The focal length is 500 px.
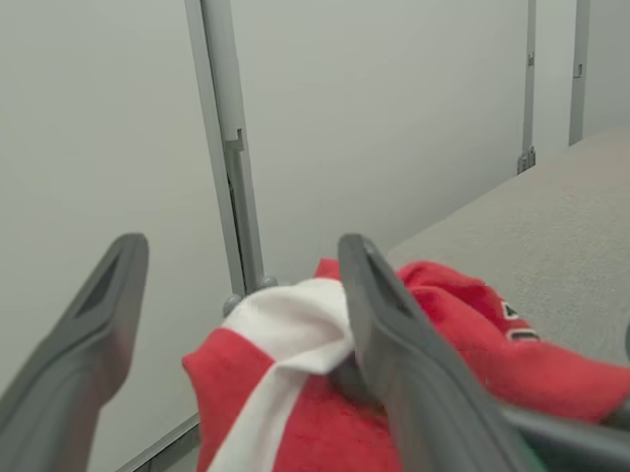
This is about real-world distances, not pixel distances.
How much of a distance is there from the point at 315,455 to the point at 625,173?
843mm

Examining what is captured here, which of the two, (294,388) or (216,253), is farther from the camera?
(216,253)

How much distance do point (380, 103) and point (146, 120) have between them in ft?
1.65

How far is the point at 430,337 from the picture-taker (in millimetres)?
81

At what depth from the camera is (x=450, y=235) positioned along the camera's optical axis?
671 mm

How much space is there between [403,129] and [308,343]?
0.98 meters

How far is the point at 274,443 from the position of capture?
0.10 meters

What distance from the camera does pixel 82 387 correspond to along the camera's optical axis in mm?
72

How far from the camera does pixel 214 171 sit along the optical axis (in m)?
0.72

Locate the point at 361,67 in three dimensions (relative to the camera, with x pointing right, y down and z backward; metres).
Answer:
(0.086, -0.310, -0.916)

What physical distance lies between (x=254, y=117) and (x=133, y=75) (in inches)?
8.21

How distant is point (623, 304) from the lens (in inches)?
18.25

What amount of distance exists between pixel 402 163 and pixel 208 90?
51.4 cm

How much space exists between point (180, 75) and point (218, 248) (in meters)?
0.26

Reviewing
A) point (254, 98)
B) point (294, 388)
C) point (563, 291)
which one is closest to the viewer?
point (294, 388)

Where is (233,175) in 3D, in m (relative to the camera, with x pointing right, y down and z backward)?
(-0.125, -0.094, -0.757)

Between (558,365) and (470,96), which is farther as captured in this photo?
(470,96)

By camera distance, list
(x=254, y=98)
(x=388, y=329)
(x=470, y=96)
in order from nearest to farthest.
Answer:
1. (x=388, y=329)
2. (x=254, y=98)
3. (x=470, y=96)

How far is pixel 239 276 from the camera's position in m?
0.80

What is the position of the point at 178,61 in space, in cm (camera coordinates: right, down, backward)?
(-18.2, -23.5, -64.4)

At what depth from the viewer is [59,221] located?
56.5cm

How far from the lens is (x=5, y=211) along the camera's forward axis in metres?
0.52

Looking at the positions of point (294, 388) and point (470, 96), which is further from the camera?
point (470, 96)
